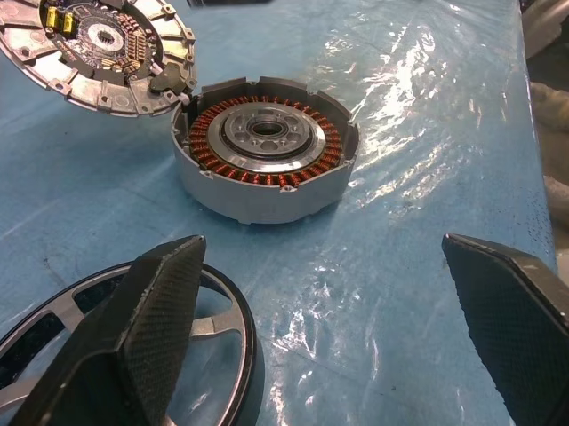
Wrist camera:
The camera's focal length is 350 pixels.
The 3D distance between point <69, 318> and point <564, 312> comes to 0.132 metres.
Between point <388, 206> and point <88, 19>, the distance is 0.179 metres.
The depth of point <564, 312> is 0.060 metres.
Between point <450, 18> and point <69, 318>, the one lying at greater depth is point <450, 18>.
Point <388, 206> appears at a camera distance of 0.190 metres.
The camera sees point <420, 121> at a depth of 0.254 metres.
